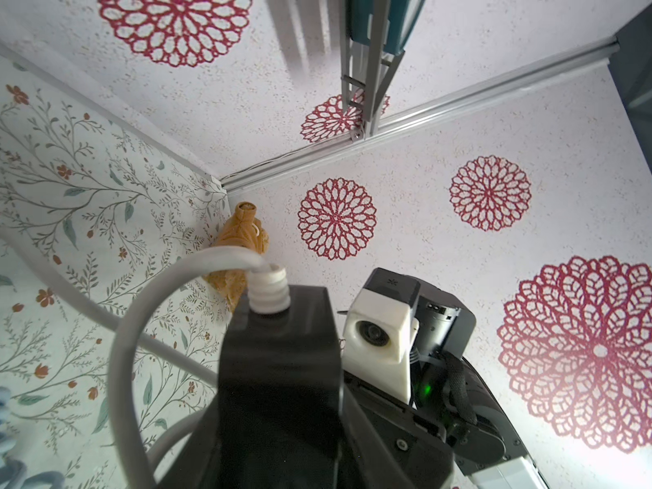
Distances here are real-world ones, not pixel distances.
Length of the straight line joining the spot at (468,153) and the spot at (476,58)? Answer in a sentence. -> The estimated distance from the spot at (476,58) to the spot at (468,153) is 19.7 centimetres.
The spot at (66,73) closer than 20 centimetres to the lens? Reply YES or NO. -> NO.
Which is further into the scene, the spot at (476,58) or the spot at (190,460)? Answer in a sentence. -> Between the spot at (476,58) and the spot at (190,460), the one lying at greater depth is the spot at (476,58).
